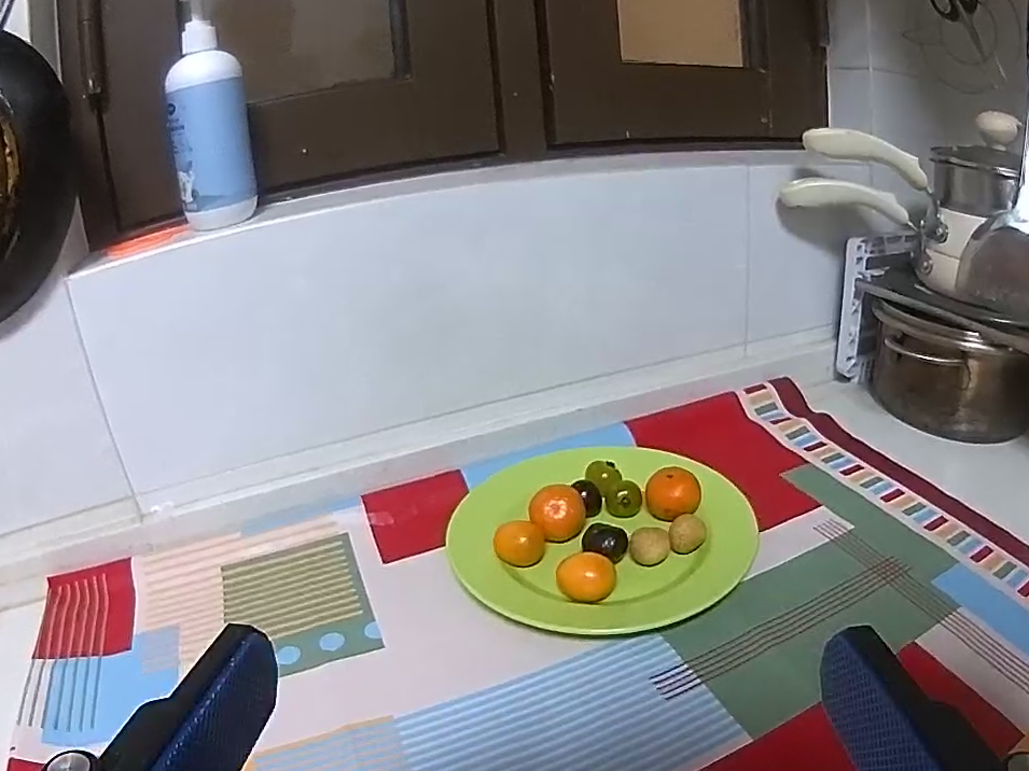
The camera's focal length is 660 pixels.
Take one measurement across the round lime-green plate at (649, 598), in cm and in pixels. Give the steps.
Real size ≈ 21.7 cm
Opposite edges: (447, 552), (758, 529)
Apparent size = √((758 - 447)² + (552 - 529)²) = 312 px
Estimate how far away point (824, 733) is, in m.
0.307
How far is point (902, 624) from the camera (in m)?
0.368
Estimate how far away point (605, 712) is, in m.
0.339
